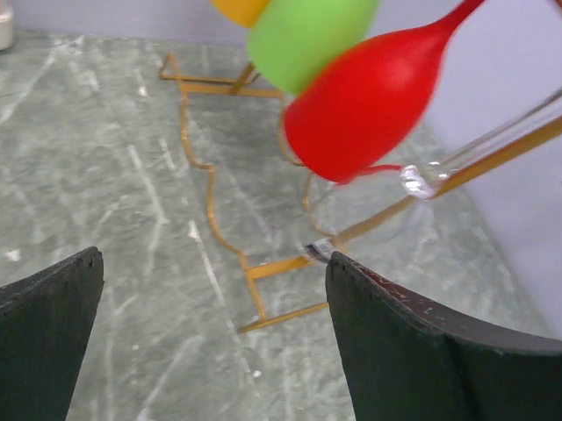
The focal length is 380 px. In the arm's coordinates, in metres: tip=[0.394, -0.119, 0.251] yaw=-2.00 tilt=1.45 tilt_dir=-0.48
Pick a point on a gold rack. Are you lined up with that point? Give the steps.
Gold rack: at (190, 83)
Going straight down, the gripper lands at: (104, 358)
Offset right in the image ≈ 0.046 m
Offset up in the image ≈ 0.363 m
Image right, in the arm's axes = (cos(yaw), sin(yaw)) = (cos(-2.00), sin(-2.00)) = (-0.416, -0.909)
Image up, in the arm's axes = (-sin(yaw), cos(yaw)) = (0.909, -0.416)
Move = offset right × image right + offset up × image up = 0.046 × (-0.416, -0.909) + 0.363 × (0.909, -0.416) = (0.311, -0.193) m
New position = tip + move = (0.394, -0.119) + (0.311, -0.193) = (0.705, -0.312) m
Distance to move = √(0.311² + (-0.193)²) = 0.366 m
Lined up (within 0.02 m)? 0.366 ≥ 0.02, so no
